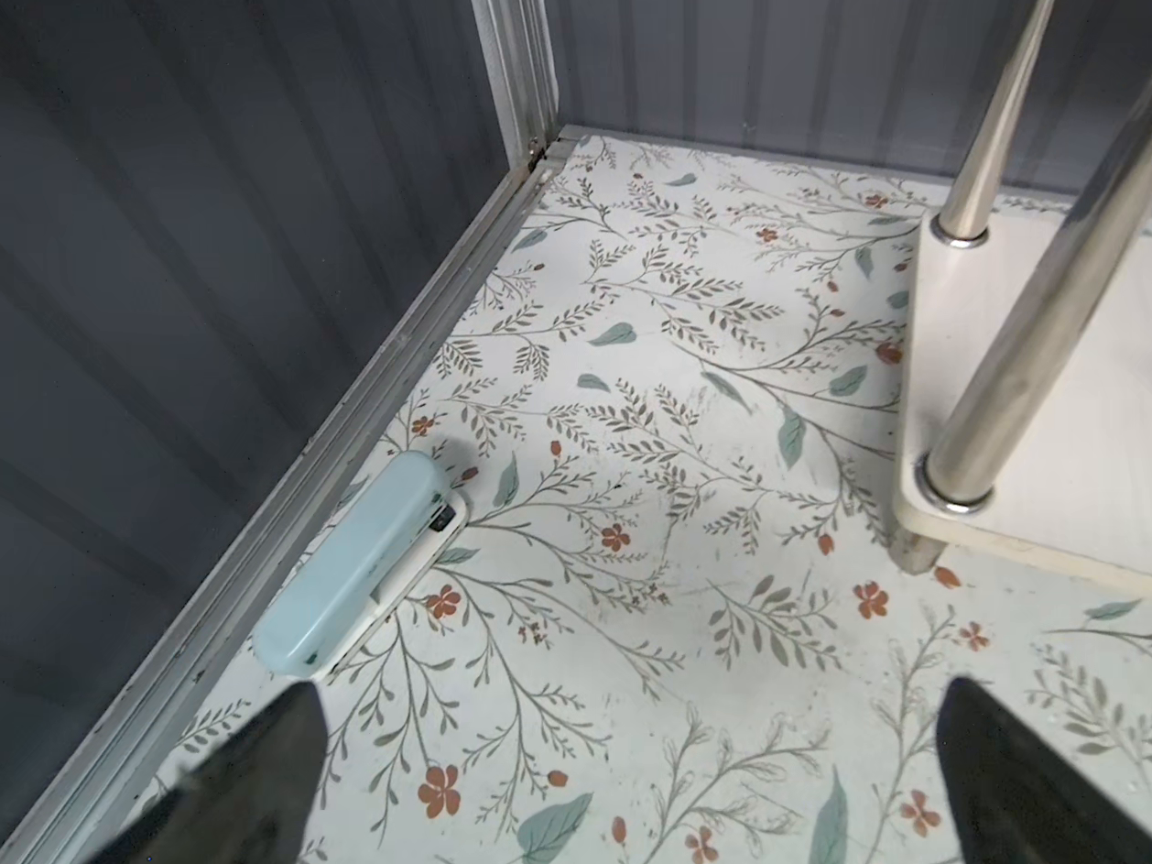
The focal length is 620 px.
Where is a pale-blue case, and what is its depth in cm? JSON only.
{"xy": [359, 565], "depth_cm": 27.8}
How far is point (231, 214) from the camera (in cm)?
34.2
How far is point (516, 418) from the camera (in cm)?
37.4
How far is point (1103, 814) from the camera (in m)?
0.068
